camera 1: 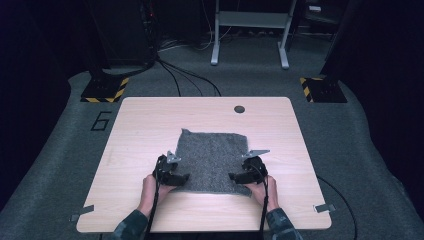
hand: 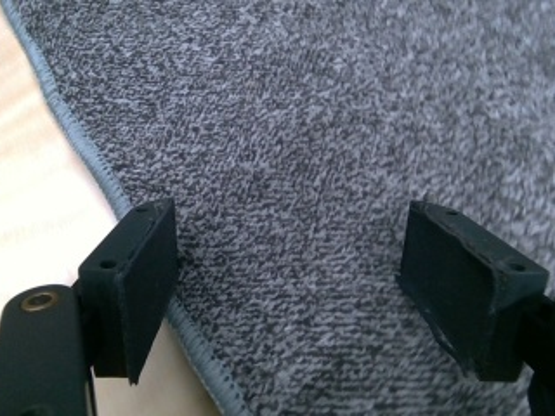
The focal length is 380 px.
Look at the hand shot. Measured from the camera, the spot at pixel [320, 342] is 90 millimetres away.
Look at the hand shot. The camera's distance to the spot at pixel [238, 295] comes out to 94 millimetres.
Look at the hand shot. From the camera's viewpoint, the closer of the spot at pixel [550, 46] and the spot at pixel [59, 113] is the spot at pixel [59, 113].
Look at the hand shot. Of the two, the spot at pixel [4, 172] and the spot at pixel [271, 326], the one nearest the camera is the spot at pixel [271, 326].
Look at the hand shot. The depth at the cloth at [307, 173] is 111 millimetres.
